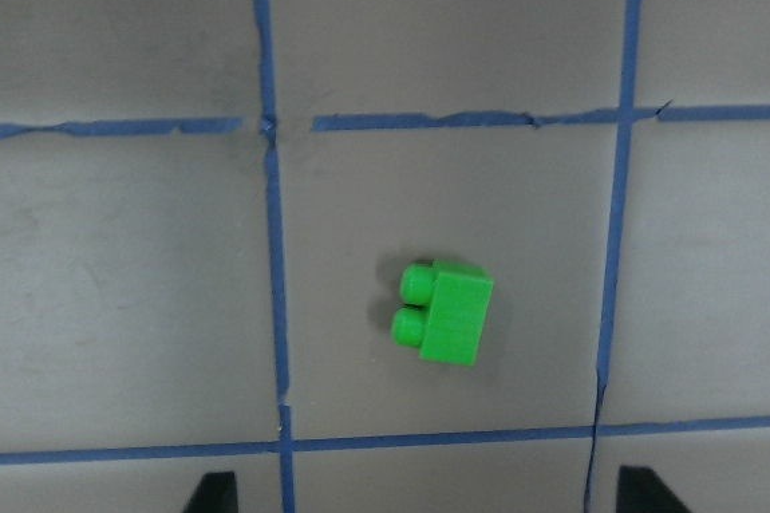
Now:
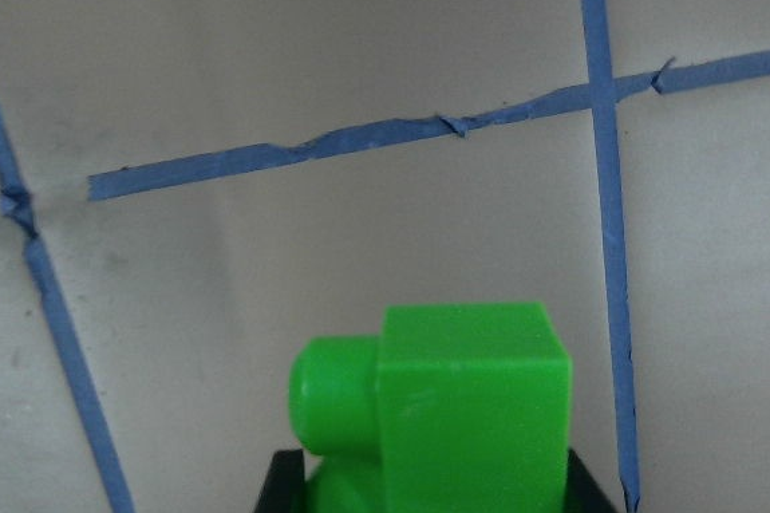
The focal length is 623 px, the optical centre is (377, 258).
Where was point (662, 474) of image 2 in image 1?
[623, 366]
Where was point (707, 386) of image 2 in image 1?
[667, 299]
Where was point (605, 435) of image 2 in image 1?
[583, 327]
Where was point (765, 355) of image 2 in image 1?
[715, 281]
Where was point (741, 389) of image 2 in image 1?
[693, 306]
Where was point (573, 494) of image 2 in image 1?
on the gripper
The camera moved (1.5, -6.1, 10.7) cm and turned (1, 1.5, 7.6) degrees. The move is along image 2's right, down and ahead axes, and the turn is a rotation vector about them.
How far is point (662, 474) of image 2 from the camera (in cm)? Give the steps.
In image 1: (623, 366)
Lens distortion: small
Without the rotation = (623, 366) rotated by (-1, -1.5, -7.6) degrees = (618, 344)
Parallax in y = 344 - 474 = -130 px
Pixels from centre = 344 - 258 = 86 px
Depth = (focal length * move down - pixels from centre * move ahead) / parallax = (623 * (-6.1) - 86 * 10.7) / (-130) = (-3800.3 - 920.2) / (-130) = -4720.5 / (-130) = 36.3 cm
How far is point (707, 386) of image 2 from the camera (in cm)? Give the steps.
In image 1: (667, 299)
Lens distortion: small
Without the rotation = (667, 299) rotated by (-1, -1.5, -7.6) degrees = (651, 272)
Parallax in y = 272 - 386 = -114 px
Pixels from centre = 272 - 258 = 14 px
Depth = (focal length * move down - pixels from centre * move ahead) / parallax = (623 * (-6.1) - 14 * 10.7) / (-114) = (-3800.3 - 149.8) / (-114) = -3950.1 / (-114) = 34.6 cm
